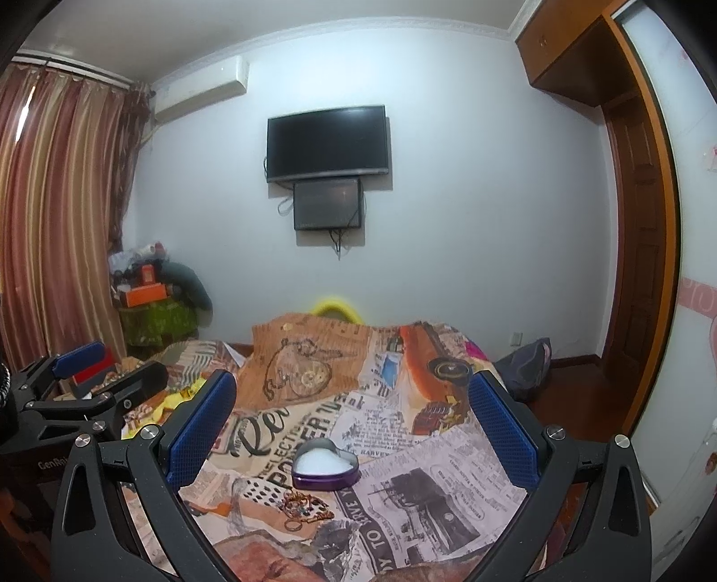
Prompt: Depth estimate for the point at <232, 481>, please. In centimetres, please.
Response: 31.6 centimetres

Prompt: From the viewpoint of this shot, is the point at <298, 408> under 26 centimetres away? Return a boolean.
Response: false

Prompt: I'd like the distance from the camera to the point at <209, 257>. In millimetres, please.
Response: 1749 millimetres

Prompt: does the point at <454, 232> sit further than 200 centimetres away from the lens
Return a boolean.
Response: false

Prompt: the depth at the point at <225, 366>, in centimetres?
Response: 110.4 centimetres

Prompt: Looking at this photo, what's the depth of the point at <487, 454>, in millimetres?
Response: 357 millimetres

